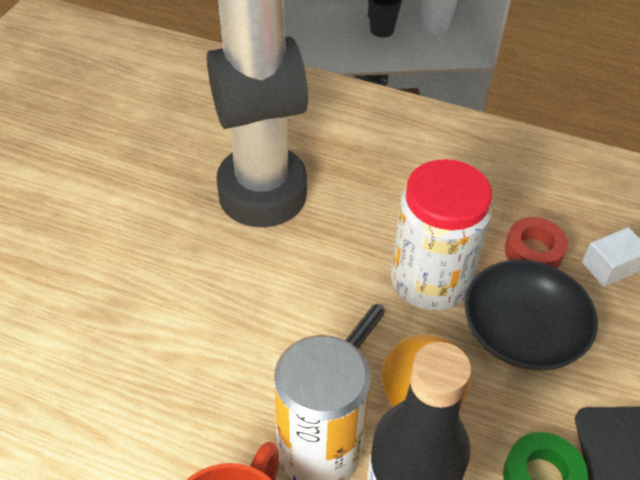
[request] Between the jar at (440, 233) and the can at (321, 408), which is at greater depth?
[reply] the jar
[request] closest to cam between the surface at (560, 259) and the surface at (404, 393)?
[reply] The surface at (404, 393).
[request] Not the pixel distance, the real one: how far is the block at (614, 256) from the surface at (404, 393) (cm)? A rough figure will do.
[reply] Approximately 25 cm.
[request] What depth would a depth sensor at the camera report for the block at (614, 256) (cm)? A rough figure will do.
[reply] It's 73 cm away.
